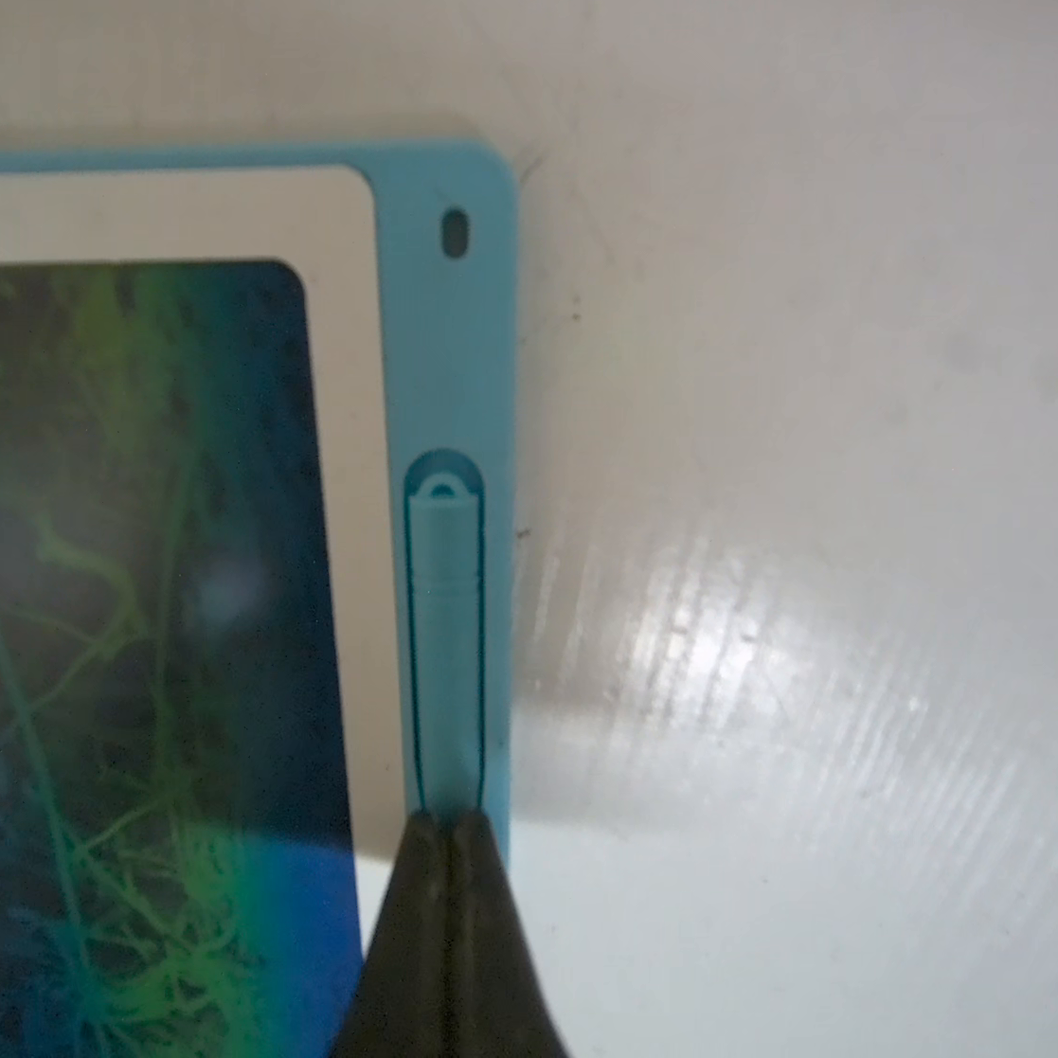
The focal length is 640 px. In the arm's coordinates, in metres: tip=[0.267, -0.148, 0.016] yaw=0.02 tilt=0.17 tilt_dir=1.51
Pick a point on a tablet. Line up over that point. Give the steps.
Tablet: at (6, 499)
Going straight down, the gripper lands at: (448, 823)
Gap right in the picture: about -0.055 m
Gap up in the picture: about 0.052 m
Picture right, in the arm's axes = (cos(yaw), sin(yaw)) = (cos(0.02), sin(0.02)) = (1.000, 0.020)
Picture up, in the arm's axes = (-sin(yaw), cos(yaw)) = (-0.020, 1.000)
Move = gap right * picture right + gap up * picture up = -0.055 * (1.000, 0.020) + 0.052 * (-0.020, 1.000) = (-0.056, 0.051) m
Goal = tip + move = (0.267, -0.148) + (-0.056, 0.051) = (0.211, -0.097) m
Length of the move = sqrt((-0.056)^2 + 0.051^2) = 0.076 m
Lined up before moving (within 0.02 m)? 0.076 >= 0.02, so no
